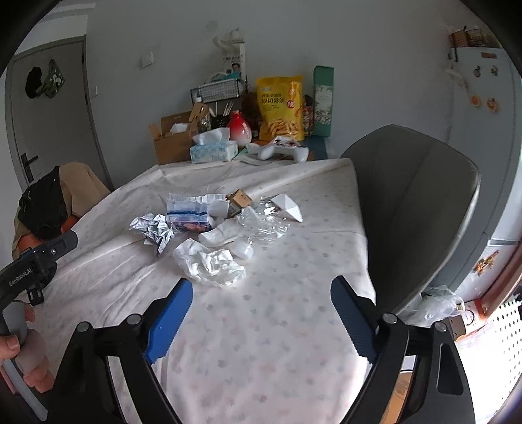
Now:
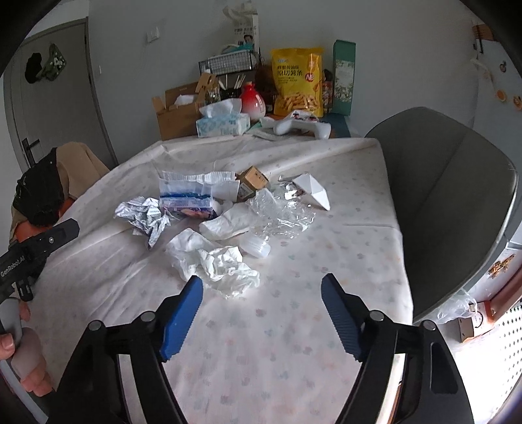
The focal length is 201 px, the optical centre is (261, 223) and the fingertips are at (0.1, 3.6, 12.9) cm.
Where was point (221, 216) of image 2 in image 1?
[215, 228]
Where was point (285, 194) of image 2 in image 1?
[264, 211]
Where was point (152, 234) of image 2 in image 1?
[161, 243]
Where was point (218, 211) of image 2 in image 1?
[213, 225]
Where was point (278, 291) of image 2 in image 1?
[260, 282]
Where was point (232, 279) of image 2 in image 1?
[225, 273]
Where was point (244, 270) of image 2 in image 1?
[234, 266]
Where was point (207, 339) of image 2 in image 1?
[206, 318]
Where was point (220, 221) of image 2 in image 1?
[215, 232]
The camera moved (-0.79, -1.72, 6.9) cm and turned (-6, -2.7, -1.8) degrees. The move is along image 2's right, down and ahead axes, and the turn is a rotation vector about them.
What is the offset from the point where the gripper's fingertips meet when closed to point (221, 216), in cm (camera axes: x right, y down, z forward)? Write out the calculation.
Same point in image 1: (215, 228)
Lens distortion: small
Corrected for the turn = (215, 228) rotated by (6, 2.7, 1.8) degrees = (225, 206)
Parallax in y = 206 − 216 = -10 px
Pixels from centre = 206 − 223 = -17 px
Depth = (focal length × move down − pixels from centre × move ahead) ÷ parallax = (201 × (-1.72) − (-17) × 6.9) ÷ (-10) = (-345.72 − (-117.3)) ÷ (-10) = -228.42 ÷ (-10) = 22.8 cm
Right of the camera = (x − centre x) × depth ÷ focal length = (221 − 261) × 22.8 ÷ 201 = -4.5 cm
Down from the camera = (y − centre y) × depth ÷ focal length = (216 − 223) × 22.8 ÷ 201 = -0.8 cm
From the fingertips = (right, down, depth) − fingertips = (-4.5, -0.8, 22.8) − (0.1, 3.6, 12.9) = (-4.6, -4.4, 9.9) cm
Between the fingers? no
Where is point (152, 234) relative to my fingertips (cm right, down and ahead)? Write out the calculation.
Same point in image 1: (161, 243)
Lens distortion: noticeable, but triangulation still works here
Corrected for the turn = (161, 243) rotated by (6, 2.7, 1.8) degrees = (173, 219)
Parallax in x = 173 − 152 = 21 px
Pixels from centre = 173 − 261 = -88 px
Depth = (focal length × move right − pixels from centre × move ahead) ÷ parallax = (201 × (-0.79) − (-88) × 6.9) ÷ 21 = (-158.79 − (-607.2)) ÷ 21 = 448.41 ÷ 21 = 21.4 cm
Right of the camera ≈ -13.0 cm
Down from the camera ≈ 1.3 cm
From the fingertips = (right, down, depth) − fingertips = (-13.0, 1.3, 21.4) − (0.1, 3.6, 12.9) = (-13.1, -2.3, 8.5) cm
Between the fingers? no
